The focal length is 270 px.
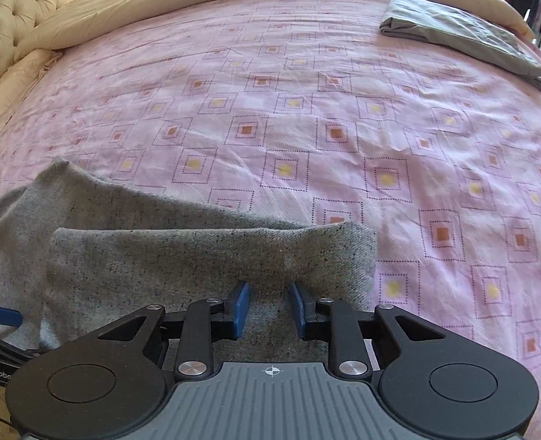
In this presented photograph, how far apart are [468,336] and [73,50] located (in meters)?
1.121

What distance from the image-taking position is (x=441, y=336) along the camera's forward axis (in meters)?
0.063

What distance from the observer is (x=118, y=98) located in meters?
0.310

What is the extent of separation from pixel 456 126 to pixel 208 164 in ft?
0.767

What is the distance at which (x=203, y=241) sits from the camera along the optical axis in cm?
14.4

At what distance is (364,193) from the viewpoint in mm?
185

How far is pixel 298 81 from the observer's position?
26.0 cm

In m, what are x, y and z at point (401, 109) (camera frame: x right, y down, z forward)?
(0.124, -0.106, 0.222)

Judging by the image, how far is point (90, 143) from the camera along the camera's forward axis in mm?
267

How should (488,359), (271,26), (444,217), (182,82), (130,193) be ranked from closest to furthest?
(488,359) → (444,217) → (130,193) → (182,82) → (271,26)

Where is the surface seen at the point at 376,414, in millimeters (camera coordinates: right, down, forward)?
(21, 38, 40)

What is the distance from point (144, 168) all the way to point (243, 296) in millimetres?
175

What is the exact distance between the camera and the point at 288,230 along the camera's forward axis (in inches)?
5.56

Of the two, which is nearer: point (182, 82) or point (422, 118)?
point (422, 118)

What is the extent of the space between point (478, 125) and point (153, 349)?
31.2 cm

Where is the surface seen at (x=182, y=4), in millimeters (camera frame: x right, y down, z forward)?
(-226, -555, 509)

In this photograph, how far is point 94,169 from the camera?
242 mm

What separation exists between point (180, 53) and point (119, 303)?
366mm

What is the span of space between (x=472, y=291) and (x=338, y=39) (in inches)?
13.43

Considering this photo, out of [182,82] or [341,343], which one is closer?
[341,343]

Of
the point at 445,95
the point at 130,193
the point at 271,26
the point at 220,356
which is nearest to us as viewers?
the point at 220,356

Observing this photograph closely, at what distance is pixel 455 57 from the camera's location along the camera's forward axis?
0.884 feet

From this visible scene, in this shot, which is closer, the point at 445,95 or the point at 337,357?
the point at 337,357
